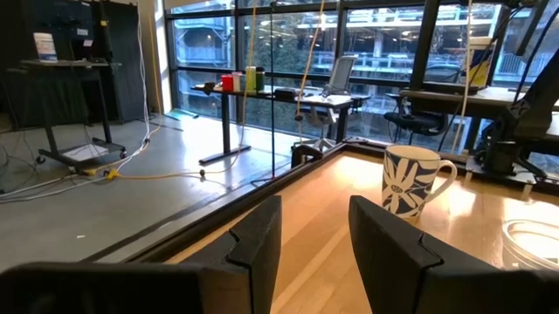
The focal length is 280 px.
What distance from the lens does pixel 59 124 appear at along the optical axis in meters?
3.549

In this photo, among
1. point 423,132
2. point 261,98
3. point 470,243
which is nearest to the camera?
point 470,243

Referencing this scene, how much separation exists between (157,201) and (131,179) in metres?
0.527

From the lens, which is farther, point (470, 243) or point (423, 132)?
point (423, 132)

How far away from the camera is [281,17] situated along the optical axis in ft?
11.113

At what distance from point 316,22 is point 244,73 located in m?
1.292

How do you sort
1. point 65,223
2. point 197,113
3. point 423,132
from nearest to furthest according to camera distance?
point 65,223, point 423,132, point 197,113

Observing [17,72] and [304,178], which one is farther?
[17,72]

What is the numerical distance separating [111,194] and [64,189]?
40.9cm

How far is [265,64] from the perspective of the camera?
3.612m

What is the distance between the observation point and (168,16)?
4.244 m

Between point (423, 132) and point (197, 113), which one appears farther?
point (197, 113)

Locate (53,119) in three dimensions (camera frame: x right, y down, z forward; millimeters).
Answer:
(-2799, -503, 3428)

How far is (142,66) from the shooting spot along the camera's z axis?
4.165 meters

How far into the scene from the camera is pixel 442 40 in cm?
269.5

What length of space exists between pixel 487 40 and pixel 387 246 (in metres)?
1.439

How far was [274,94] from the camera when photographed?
2.272m

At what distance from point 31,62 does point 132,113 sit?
160.2 centimetres

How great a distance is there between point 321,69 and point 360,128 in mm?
851

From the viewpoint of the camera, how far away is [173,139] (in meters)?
3.585

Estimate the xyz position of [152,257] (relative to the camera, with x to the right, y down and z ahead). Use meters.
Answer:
(-0.161, 0.122, 0.349)

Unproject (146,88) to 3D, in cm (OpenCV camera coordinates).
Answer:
(-207.2, -109.4, 429.5)

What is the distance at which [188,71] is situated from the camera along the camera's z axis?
14.385 ft
